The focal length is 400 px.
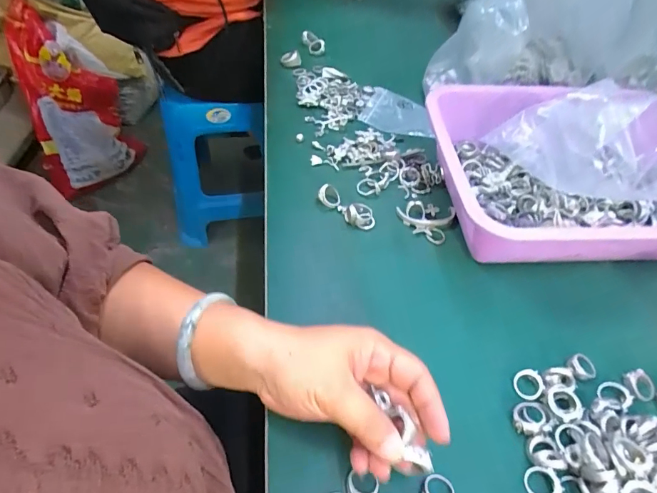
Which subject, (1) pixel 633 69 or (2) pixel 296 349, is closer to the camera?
(2) pixel 296 349

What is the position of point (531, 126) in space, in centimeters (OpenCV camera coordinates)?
(23.2, -13.7, 45.1)

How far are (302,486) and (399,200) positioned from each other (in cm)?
28.8

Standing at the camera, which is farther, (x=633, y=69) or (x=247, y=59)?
(x=247, y=59)

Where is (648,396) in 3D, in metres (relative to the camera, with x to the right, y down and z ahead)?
(0.259, 0.121, 0.320)

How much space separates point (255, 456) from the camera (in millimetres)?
329

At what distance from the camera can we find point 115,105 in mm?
1391

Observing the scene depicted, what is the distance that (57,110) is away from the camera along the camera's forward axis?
1290mm

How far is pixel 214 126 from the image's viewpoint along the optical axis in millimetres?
998

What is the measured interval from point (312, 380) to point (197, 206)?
3.226 ft

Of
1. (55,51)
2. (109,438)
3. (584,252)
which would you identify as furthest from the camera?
(55,51)

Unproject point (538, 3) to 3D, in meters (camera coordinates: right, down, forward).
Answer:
(0.275, -0.318, 0.516)

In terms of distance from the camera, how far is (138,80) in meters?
1.486

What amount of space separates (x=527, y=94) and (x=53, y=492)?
0.508m

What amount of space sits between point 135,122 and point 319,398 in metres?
1.709

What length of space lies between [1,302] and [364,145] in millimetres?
400

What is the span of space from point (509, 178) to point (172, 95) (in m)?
0.761

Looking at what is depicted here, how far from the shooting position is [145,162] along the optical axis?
4.698ft

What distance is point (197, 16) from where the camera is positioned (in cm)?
80.8

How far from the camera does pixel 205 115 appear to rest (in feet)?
3.165

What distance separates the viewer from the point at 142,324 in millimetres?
291

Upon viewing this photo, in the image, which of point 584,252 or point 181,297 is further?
point 584,252

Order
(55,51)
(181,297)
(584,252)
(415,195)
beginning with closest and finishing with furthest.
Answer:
(181,297), (584,252), (415,195), (55,51)
